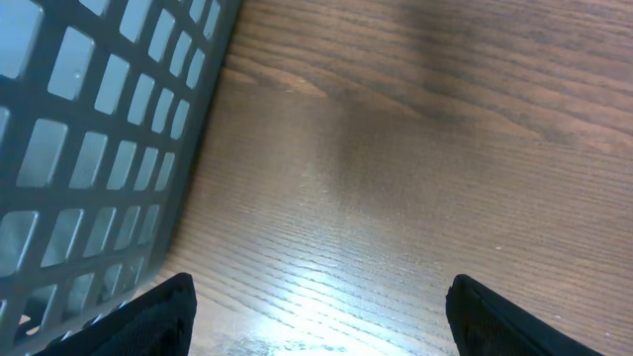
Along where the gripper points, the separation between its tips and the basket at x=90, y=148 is 0.065 m.
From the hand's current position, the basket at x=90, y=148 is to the left.
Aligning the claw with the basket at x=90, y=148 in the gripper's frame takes 0.103 m left and 0.021 m up.
